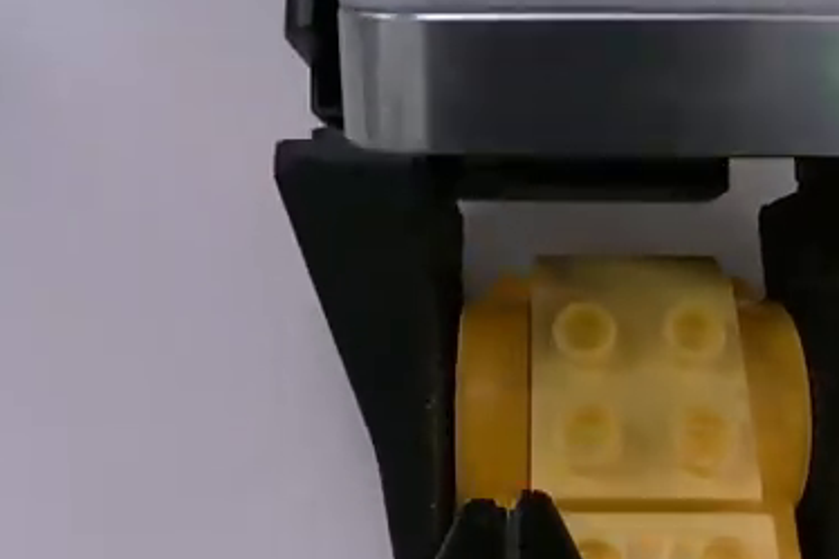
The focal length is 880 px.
In the real world, how wide is the yellow brick near (x=640, y=380)?
[A] 1.7 centimeters [B] 1.0 centimeters [C] 3.0 centimeters
-> [C]
